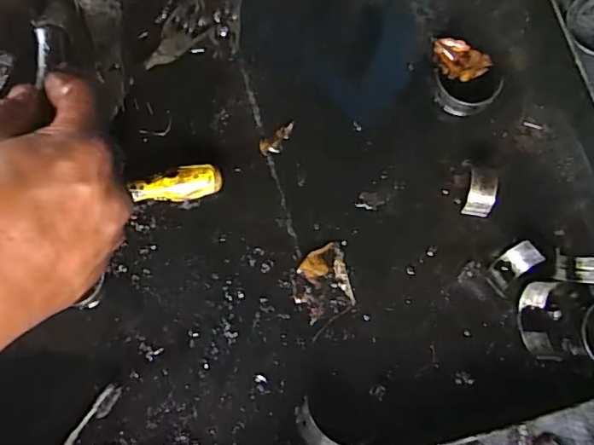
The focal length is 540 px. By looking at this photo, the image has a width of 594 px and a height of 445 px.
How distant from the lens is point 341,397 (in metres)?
0.511

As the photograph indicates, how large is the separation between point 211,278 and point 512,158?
0.333 meters

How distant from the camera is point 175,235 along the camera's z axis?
1.748ft

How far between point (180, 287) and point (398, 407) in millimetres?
236

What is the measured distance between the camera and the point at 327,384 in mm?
512

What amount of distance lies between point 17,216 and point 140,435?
352mm

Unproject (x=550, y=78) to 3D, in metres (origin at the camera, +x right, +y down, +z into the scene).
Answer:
(0.271, -0.155, 0.579)

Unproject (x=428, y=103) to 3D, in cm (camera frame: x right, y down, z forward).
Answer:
(13.9, -12.6, 57.3)

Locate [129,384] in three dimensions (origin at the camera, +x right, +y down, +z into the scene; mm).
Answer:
(-154, 149, 498)

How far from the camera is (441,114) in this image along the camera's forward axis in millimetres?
571

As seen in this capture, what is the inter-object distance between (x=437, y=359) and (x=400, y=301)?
64 millimetres

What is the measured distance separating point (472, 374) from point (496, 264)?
4.31 inches

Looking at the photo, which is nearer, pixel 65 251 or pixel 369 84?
pixel 65 251

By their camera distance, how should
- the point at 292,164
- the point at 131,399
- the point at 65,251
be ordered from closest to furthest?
1. the point at 65,251
2. the point at 131,399
3. the point at 292,164

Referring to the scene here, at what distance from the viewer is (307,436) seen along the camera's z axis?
47.4 cm

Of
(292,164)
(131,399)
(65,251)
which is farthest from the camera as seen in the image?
(292,164)

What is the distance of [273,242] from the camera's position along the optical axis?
0.535 meters

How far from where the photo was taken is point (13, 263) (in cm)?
20.2

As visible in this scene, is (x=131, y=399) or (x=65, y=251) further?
(x=131, y=399)

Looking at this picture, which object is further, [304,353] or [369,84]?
[369,84]

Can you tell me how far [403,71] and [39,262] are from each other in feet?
1.510

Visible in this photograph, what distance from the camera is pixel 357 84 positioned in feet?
1.874

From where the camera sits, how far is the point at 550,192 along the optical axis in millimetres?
556
